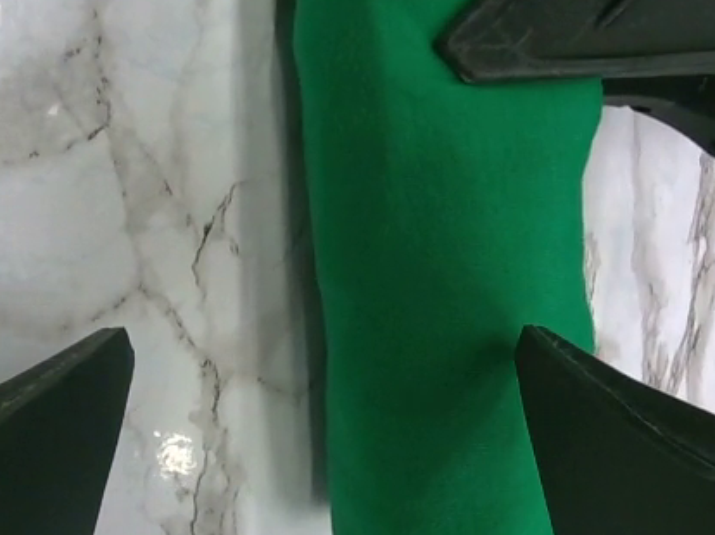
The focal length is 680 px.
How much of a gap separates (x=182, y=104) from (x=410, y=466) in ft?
0.357

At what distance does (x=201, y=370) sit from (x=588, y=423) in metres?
0.112

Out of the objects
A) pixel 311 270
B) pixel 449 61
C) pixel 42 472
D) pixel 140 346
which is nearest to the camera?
pixel 42 472

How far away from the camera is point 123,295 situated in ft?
0.558

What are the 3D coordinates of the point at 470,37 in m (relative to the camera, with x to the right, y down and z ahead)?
(0.025, -0.052, 0.152)

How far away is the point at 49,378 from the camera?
0.370 ft

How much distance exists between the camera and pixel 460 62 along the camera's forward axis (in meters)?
0.153

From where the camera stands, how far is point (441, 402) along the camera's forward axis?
16.7cm

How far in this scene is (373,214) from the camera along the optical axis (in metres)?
0.162

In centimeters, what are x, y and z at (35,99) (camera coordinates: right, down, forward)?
(-7.2, -3.8, 15.0)

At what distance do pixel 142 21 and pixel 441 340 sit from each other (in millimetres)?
106

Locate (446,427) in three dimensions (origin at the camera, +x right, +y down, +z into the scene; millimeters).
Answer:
(22, 39, 168)

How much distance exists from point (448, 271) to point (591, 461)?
0.063m

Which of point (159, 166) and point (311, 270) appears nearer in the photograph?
point (159, 166)

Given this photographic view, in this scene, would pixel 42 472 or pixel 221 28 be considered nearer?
pixel 42 472

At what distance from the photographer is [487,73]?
15.4 cm

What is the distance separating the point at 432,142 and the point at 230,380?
0.295ft

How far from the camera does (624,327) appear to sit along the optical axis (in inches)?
13.16

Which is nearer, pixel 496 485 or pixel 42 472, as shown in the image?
pixel 42 472

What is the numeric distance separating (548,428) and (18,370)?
0.119 m

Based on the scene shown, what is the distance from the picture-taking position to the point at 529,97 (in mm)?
159

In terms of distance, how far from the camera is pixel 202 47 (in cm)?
17.3

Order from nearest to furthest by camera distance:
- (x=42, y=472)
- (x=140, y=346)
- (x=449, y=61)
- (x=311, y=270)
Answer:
1. (x=42, y=472)
2. (x=449, y=61)
3. (x=140, y=346)
4. (x=311, y=270)
